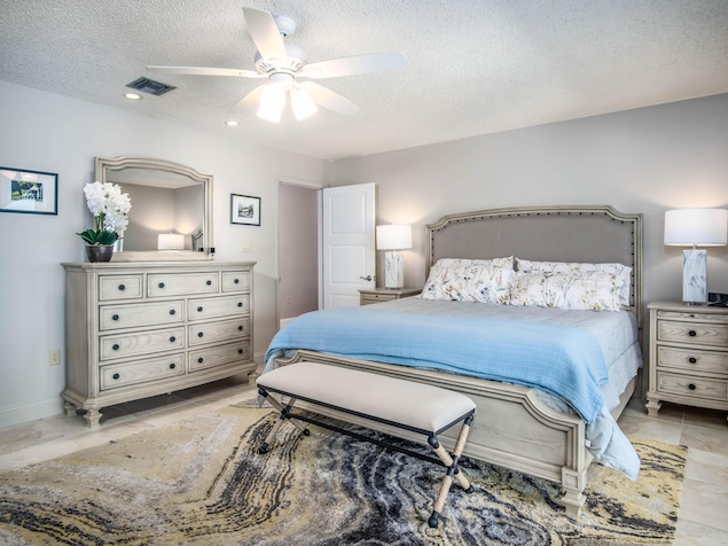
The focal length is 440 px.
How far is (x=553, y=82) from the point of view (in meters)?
3.10

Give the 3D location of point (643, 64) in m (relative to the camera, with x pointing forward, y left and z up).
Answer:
(2.80, -1.77, 1.32)

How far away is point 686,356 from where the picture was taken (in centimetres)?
313

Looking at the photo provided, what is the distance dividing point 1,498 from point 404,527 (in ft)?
6.26

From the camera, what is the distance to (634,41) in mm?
2496

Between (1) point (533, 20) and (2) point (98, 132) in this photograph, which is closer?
(1) point (533, 20)

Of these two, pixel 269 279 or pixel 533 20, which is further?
pixel 269 279

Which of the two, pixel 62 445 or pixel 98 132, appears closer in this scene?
pixel 62 445

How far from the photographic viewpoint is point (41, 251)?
3.24 metres

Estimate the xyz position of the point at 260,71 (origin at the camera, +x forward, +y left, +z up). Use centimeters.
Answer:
(237, 56, 108)

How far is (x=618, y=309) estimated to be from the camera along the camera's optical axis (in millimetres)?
3362

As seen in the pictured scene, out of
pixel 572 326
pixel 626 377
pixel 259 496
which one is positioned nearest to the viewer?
pixel 259 496

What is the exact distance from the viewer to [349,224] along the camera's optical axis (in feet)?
17.5

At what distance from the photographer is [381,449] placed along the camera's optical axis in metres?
2.65

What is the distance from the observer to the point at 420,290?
4899mm

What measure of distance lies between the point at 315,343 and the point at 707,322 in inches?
106

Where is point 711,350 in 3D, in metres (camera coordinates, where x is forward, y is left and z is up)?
(3.04, -2.39, -0.53)

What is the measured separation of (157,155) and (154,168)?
0.13m

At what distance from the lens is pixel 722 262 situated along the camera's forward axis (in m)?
3.35

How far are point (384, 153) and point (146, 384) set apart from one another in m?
3.50

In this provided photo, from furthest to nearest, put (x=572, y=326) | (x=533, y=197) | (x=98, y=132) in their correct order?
(x=533, y=197) → (x=98, y=132) → (x=572, y=326)

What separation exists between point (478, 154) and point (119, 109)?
3306 millimetres

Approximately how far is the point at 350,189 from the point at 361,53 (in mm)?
2685
